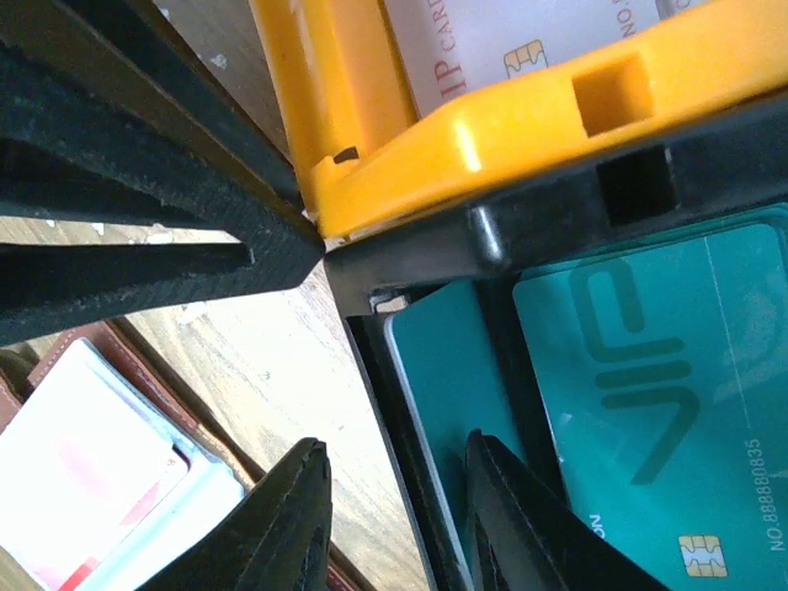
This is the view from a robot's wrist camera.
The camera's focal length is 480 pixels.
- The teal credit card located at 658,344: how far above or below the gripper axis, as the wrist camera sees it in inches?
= 0.6 up
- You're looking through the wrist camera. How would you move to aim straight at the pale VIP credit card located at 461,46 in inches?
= 0.6 to the right, 3.0 up
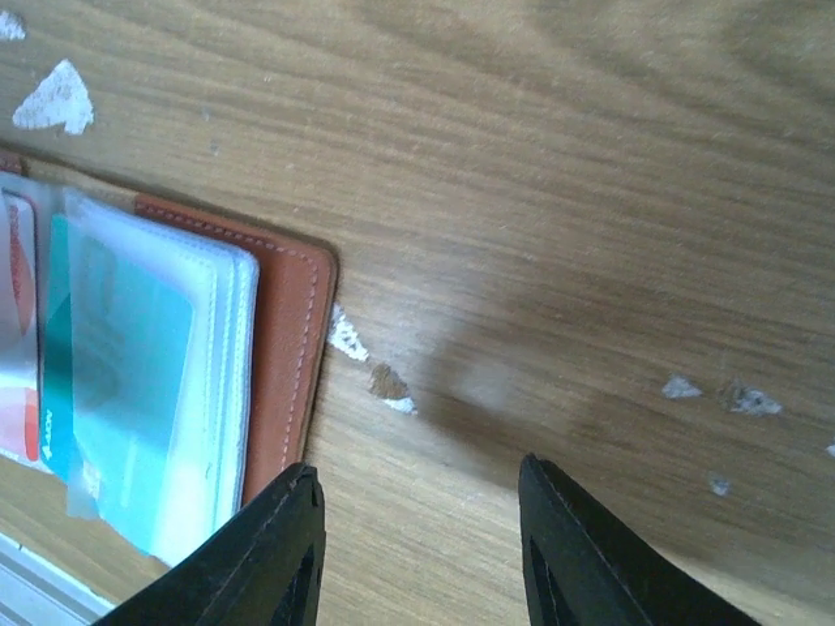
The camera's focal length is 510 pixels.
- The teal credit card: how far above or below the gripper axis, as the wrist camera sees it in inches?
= 0.4 up
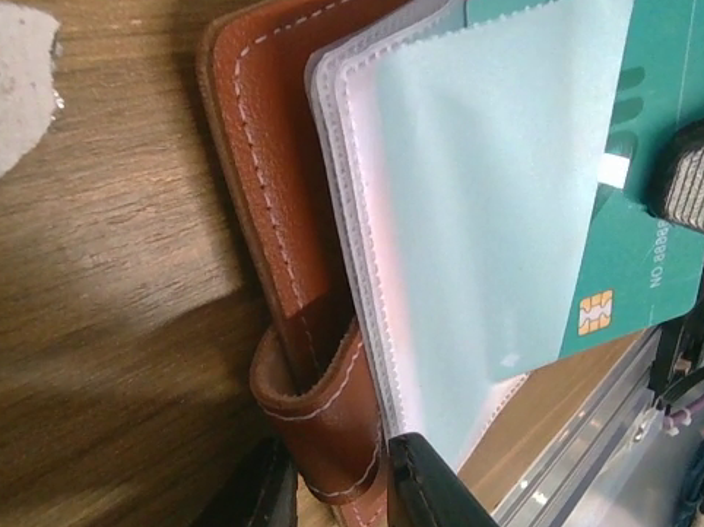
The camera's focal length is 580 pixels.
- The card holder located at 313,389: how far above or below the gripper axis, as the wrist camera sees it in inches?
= 0.9 up
